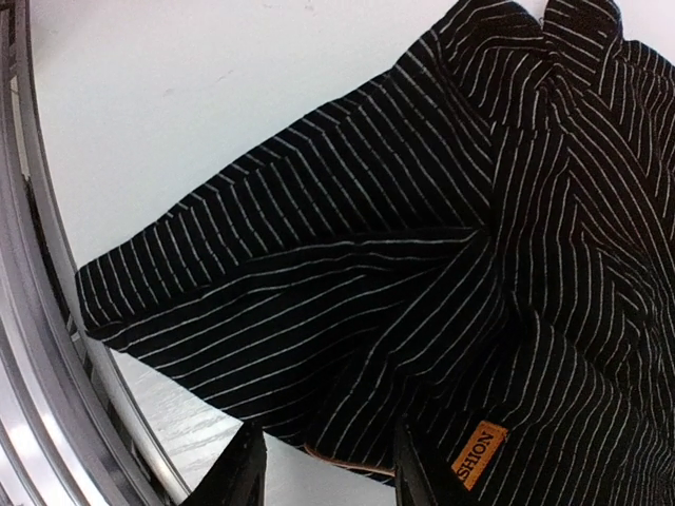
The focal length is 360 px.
**Depth of the point at column 42, row 348 from the viewer? Round it. Tell me briefly.**
Close to 11 cm.

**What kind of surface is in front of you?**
A plain white surface

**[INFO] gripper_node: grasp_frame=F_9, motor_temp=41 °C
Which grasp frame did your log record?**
The log recorded grasp frame F_9.

**Estimate, in the real 3D scene, the distance from the spot at column 609, row 115 to the orange label at column 480, row 455. Round it. Tell me briefly.**
~12 cm

**Is it the orange label at column 480, row 455 or the spot at column 64, row 349 that's closer to the camera? Tell me briefly.**
Closer: the orange label at column 480, row 455

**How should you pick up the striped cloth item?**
Pinch a raised fold gently and lift slowly so the fabric doesn't snag or slip.

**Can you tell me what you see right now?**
I see a crumpled black garment with thin pale stripes and a small orange-brown label, lying on a white surface with curved silvery metal at the left and dark gripper tips at the bottom.

